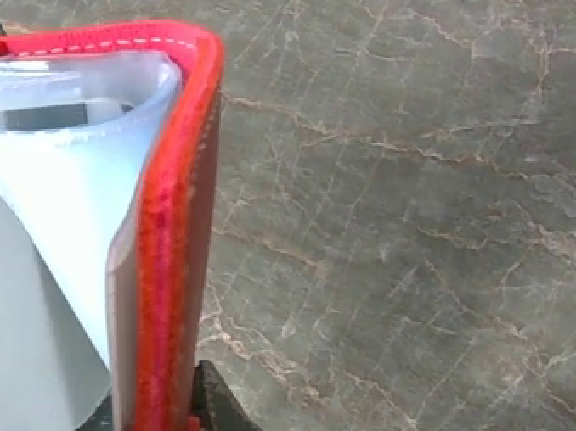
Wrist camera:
measured depth of the surface at (400, 182)	26 cm.
closer: the surface at (301, 335) or the surface at (50, 251)	The surface at (50, 251).
relative depth the surface at (264, 43) wrt the surface at (298, 275)	5 cm.
Euclidean the surface at (400, 182)–the surface at (223, 369)	9 cm.
viewer distance to the surface at (476, 374)	22 cm.
